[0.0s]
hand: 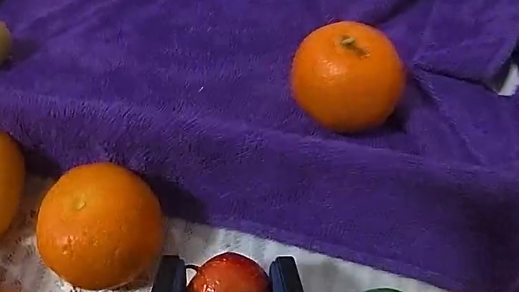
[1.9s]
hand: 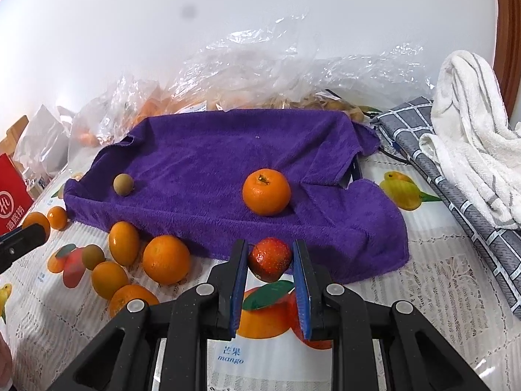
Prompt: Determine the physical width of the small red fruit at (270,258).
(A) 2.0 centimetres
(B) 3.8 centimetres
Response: A

